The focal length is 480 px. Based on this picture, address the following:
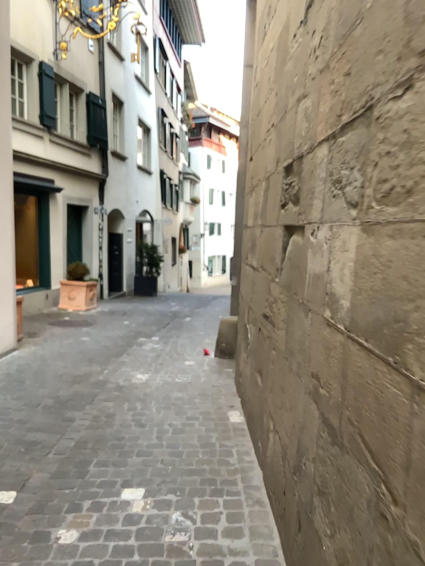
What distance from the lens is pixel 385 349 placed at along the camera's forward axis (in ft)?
3.28

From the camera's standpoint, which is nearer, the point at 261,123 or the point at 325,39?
the point at 325,39

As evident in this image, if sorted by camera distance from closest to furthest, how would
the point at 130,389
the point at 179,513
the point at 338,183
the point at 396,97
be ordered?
the point at 396,97 → the point at 338,183 → the point at 179,513 → the point at 130,389

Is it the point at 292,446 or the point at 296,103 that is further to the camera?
the point at 296,103

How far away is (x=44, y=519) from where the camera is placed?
2.17m

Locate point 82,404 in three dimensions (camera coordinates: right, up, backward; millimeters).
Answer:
(-991, -978, -3635)

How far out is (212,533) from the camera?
80.8 inches

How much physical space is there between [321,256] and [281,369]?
73 cm

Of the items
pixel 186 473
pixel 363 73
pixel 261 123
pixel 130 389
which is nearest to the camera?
pixel 363 73

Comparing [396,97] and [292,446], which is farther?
[292,446]

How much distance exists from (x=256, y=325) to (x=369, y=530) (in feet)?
6.89

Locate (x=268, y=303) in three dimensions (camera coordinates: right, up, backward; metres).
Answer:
(0.32, -0.15, -2.74)

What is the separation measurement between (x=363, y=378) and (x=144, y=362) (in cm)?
397

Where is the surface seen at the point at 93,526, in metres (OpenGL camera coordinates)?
(-0.53, -1.11, -2.11)

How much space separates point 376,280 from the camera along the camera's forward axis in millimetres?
1100

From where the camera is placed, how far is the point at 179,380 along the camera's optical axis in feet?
14.2

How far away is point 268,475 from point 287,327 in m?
0.74

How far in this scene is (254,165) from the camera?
3.69m

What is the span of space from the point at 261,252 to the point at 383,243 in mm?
2123

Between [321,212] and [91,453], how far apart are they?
6.70 feet

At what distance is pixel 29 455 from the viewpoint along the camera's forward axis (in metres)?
2.80

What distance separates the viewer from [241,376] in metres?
3.65

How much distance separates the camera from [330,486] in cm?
137
